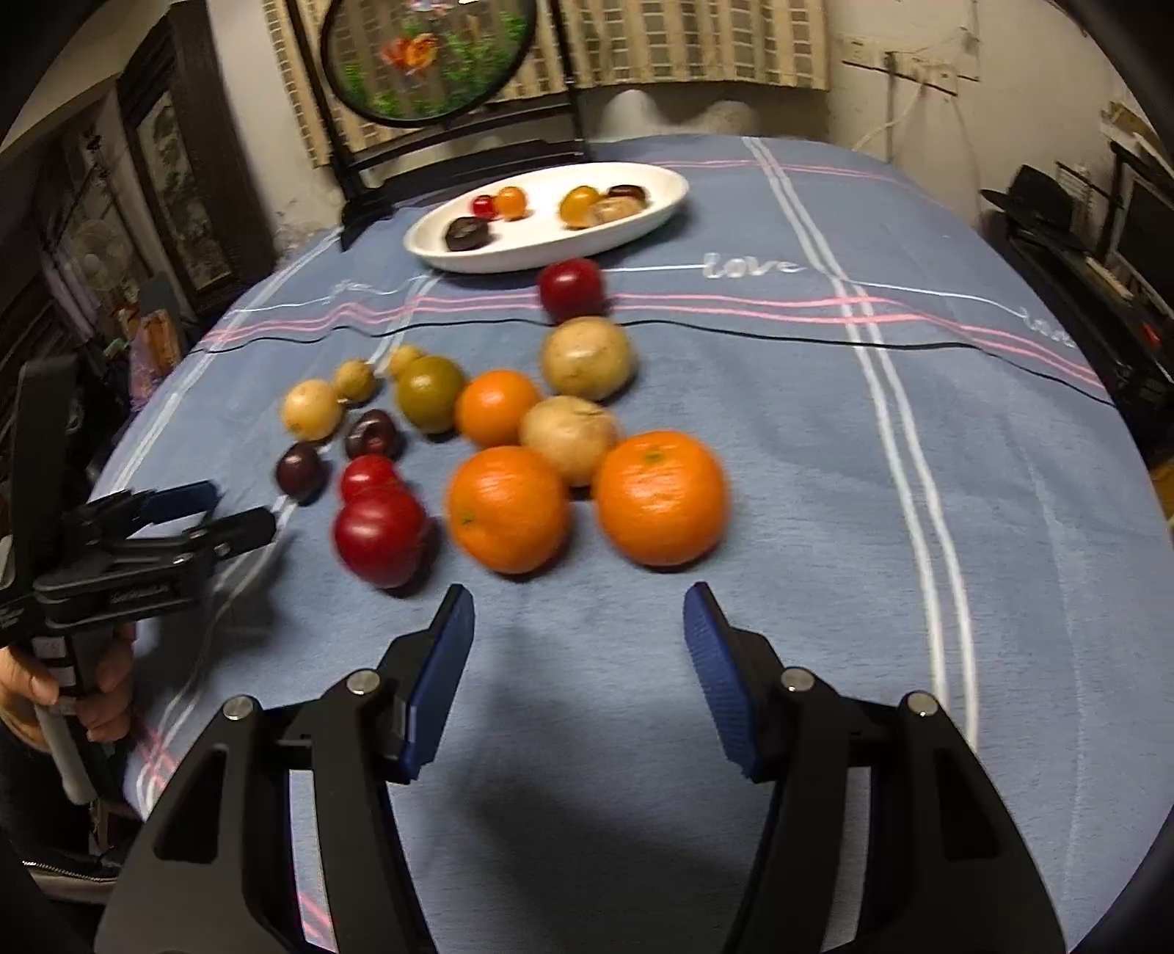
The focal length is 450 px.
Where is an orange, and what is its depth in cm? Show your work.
Location: (662, 498)
Endpoints: (648, 433), (675, 565)
Size in the image = sqrt((675 - 648)^2 + (565 - 433)^2) = 135 px
True size ≈ 4.4 cm
Distance = focal length * true size / size in the image = 450 * 4.4 / 135 = 14.7 cm
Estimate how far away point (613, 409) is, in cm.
21.0
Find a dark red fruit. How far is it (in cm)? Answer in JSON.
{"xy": [569, 286], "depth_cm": 23.9}
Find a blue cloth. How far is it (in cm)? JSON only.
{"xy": [963, 501], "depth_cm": 13.9}
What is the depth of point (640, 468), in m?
0.141
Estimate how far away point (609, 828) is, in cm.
10.3
